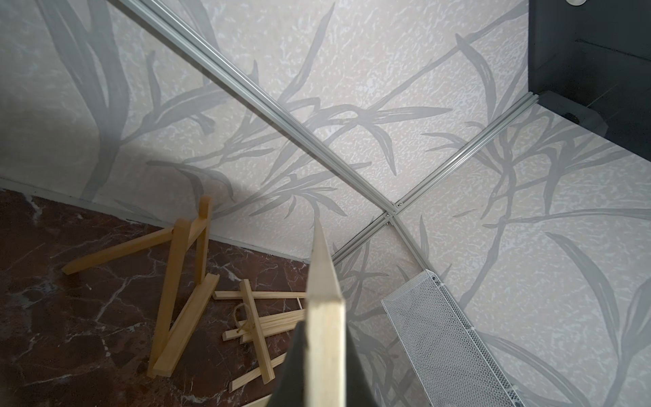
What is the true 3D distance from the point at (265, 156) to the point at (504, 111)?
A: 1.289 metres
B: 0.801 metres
B
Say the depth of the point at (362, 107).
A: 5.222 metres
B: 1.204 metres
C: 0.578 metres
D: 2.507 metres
C
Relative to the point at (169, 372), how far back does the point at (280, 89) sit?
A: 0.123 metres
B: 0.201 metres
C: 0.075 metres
A
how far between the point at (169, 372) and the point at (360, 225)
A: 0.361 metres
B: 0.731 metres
B
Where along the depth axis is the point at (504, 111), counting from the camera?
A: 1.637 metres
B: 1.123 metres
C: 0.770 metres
C
